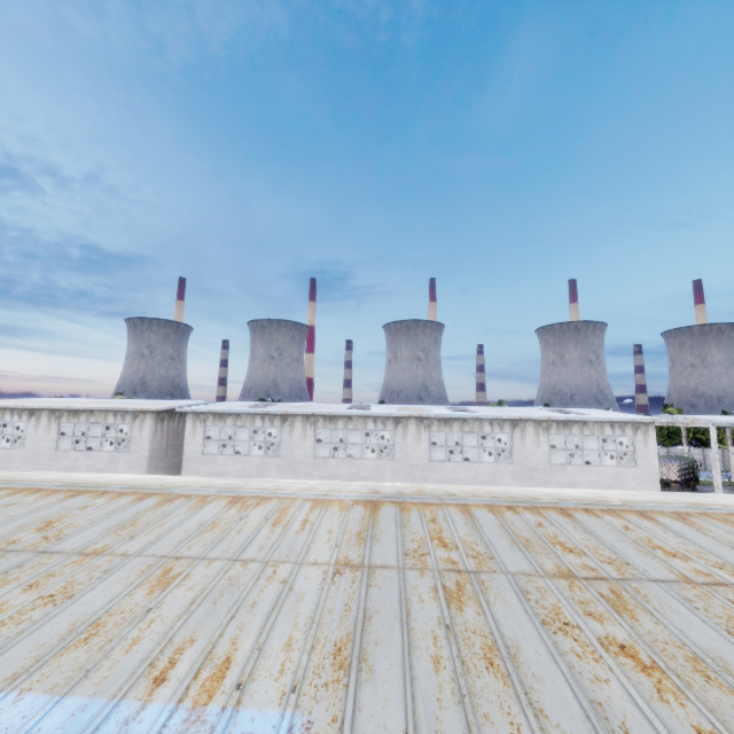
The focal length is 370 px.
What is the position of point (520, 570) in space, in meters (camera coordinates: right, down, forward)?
(2.51, 3.33, 6.01)

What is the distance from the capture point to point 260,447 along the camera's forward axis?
4162 cm

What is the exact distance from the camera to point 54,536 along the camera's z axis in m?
6.99

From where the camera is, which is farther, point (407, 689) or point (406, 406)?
point (406, 406)

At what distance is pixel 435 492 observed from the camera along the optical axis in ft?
36.5

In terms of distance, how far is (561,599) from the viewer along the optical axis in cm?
525

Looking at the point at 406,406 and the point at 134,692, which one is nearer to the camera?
the point at 134,692

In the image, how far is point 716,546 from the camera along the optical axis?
6.98m

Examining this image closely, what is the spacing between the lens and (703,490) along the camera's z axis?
44.2 meters

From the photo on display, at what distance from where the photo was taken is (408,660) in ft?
13.4

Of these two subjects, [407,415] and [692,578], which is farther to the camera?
[407,415]

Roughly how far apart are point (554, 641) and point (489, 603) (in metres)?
0.90

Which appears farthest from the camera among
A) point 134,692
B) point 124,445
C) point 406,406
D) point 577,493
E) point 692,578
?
point 124,445

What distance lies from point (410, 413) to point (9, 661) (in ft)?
74.0

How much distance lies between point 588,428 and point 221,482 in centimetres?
2337

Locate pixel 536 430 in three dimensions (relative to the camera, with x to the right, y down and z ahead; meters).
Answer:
(11.52, 4.34, 25.00)

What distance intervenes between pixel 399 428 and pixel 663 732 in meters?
22.3

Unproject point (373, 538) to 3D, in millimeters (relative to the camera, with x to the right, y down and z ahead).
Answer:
(122, 3316, 7098)

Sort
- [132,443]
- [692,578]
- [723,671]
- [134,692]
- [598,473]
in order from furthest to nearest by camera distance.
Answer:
[132,443], [598,473], [692,578], [723,671], [134,692]

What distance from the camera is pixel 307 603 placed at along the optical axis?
5.06 meters

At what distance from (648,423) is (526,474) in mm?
8843

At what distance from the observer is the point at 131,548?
6543 mm

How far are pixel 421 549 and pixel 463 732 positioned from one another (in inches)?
133
